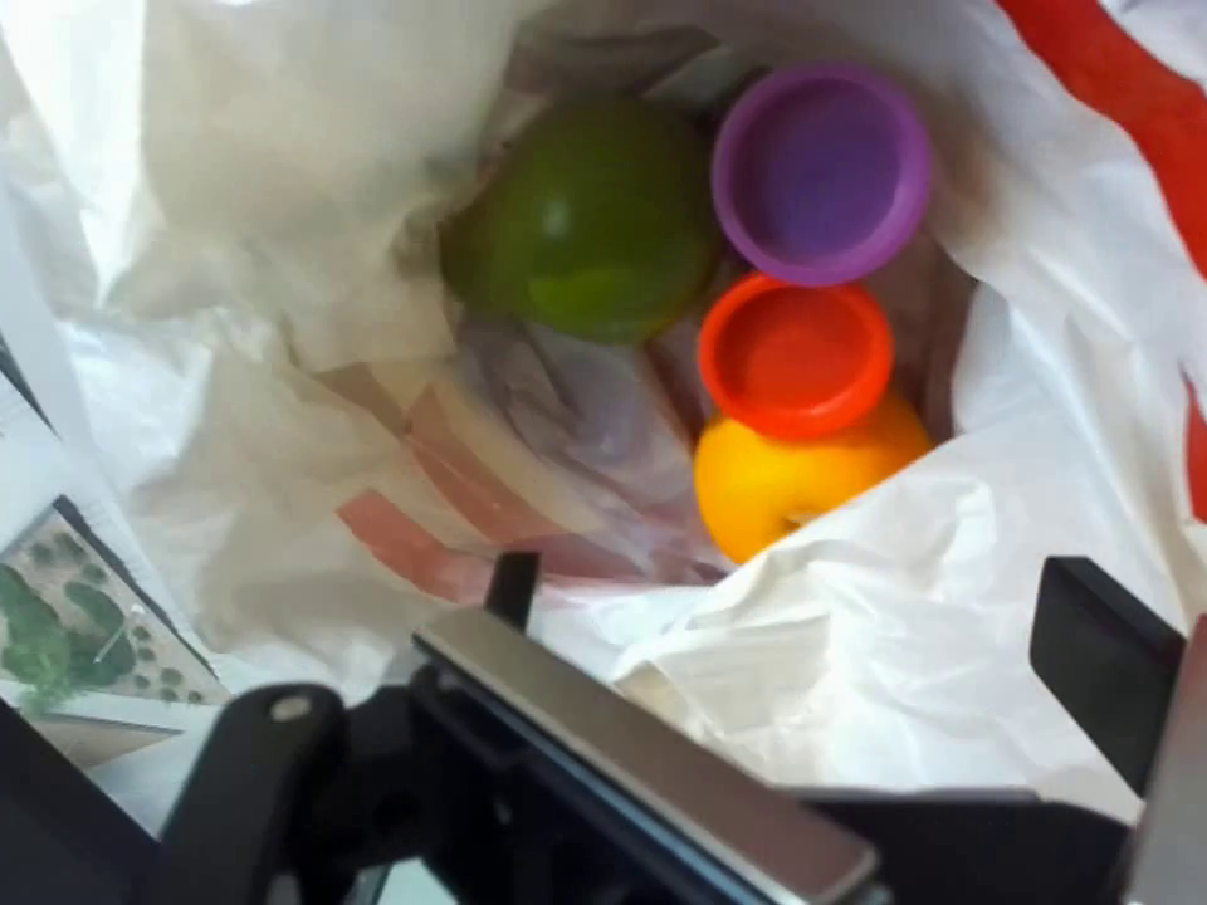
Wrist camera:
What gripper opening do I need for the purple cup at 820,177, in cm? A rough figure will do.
5

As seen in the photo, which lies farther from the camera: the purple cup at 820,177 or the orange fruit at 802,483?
orange fruit

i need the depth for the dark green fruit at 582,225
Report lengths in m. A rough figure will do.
0.23

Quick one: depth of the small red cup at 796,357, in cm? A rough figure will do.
25

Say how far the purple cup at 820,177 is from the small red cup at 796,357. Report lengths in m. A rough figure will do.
0.05

